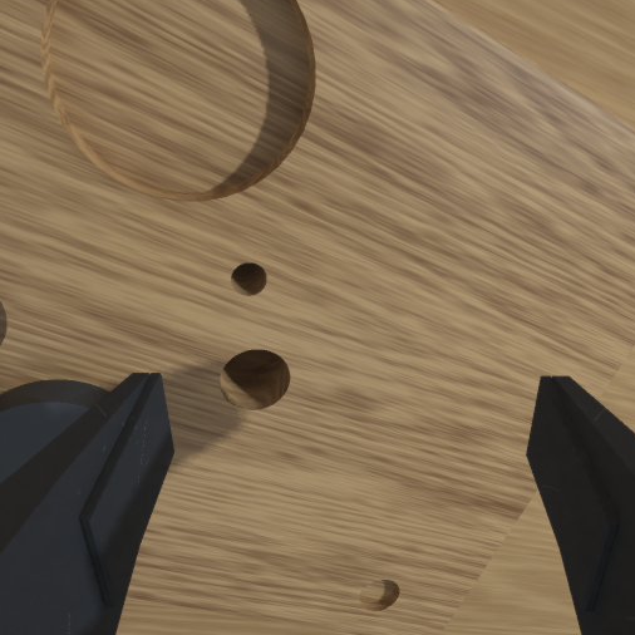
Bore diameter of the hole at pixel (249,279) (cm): 0.8
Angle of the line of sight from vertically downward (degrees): 27
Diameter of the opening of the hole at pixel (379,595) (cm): 1.3
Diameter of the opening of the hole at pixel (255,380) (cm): 1.7
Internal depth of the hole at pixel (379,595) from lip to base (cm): 0.3
